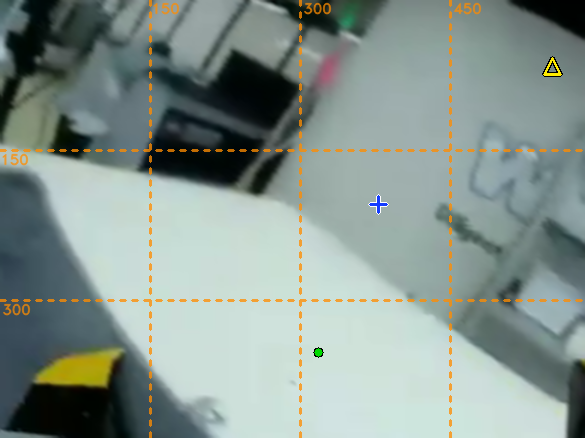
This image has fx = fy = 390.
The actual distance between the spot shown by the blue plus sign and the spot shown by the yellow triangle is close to 5.3 ft.
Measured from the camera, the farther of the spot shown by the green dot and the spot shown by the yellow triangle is the spot shown by the yellow triangle.
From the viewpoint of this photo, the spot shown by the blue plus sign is 8.7 ft away.
